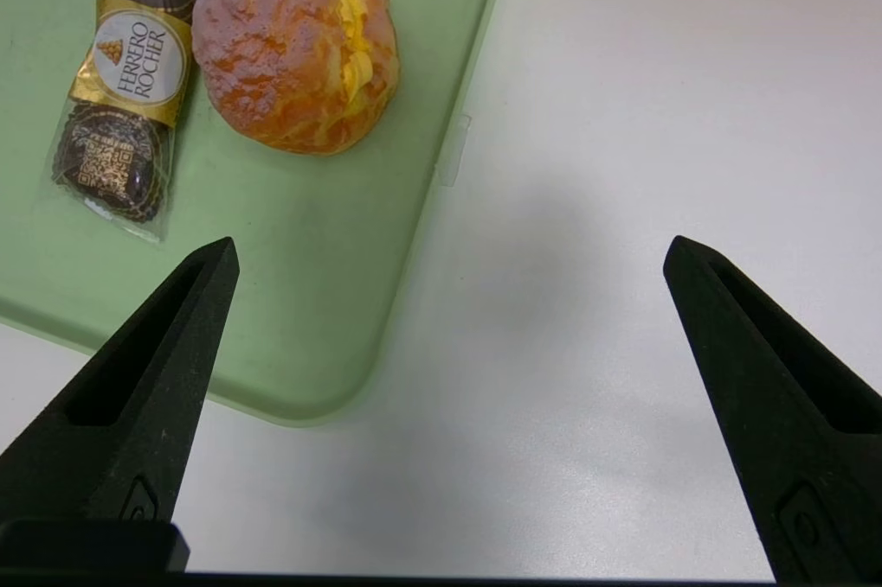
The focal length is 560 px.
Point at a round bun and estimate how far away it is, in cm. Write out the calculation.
Pixel: (294, 36)
Edges: (196, 59), (398, 59)
Span in the image = 398 − 196 = 202 px
True span ≈ 7.2 cm
Distance = focal length × true span ÷ span in the image = 560 × 7.2 ÷ 202 = 20.0 cm
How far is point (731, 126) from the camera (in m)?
0.217
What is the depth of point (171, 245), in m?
0.243
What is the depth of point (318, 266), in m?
0.233
